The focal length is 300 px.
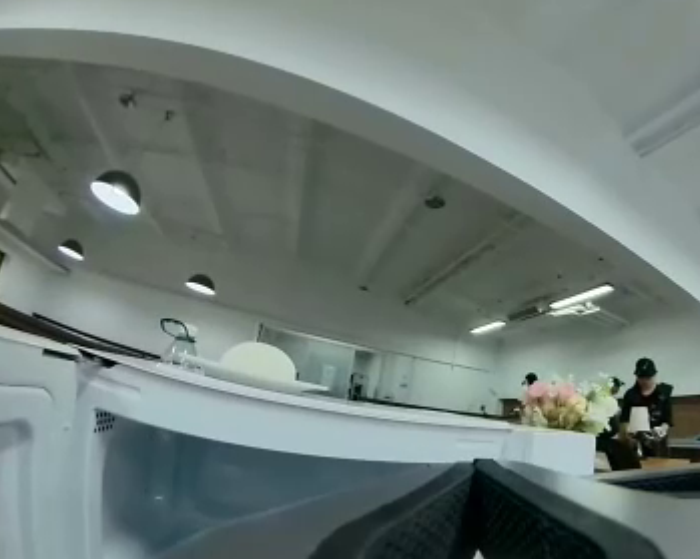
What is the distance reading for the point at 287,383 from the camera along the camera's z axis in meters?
0.29

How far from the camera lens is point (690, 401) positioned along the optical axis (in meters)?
2.08

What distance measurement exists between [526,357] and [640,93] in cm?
448.3

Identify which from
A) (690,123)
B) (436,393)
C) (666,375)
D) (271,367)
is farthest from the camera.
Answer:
(436,393)

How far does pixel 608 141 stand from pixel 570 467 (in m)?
2.67

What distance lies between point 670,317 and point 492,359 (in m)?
3.24

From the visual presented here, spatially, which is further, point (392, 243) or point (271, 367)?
point (392, 243)

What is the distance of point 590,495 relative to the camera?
0.164 feet

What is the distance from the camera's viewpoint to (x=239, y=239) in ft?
17.23

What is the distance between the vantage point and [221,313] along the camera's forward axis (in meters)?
5.16

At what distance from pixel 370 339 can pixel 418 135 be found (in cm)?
431.9

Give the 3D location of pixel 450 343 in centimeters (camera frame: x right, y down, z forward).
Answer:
(175.8, 116.6, 517.0)

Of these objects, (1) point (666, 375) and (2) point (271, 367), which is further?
(1) point (666, 375)

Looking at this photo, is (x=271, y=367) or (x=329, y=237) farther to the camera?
(x=329, y=237)

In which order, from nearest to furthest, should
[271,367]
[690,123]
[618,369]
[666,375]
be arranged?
[271,367] < [690,123] < [666,375] < [618,369]

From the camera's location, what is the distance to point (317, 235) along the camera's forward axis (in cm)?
465.2

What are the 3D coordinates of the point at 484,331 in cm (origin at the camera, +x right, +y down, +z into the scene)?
(236.4, 93.9, 499.8)

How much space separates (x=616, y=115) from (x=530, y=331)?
396.2 centimetres

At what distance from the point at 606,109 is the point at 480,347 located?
168.52 inches

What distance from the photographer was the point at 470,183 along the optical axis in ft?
4.73

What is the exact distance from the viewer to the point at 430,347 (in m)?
5.29

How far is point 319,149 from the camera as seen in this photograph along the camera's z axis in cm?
316.4

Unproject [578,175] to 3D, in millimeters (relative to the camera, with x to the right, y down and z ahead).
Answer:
(1356, -709, 1478)
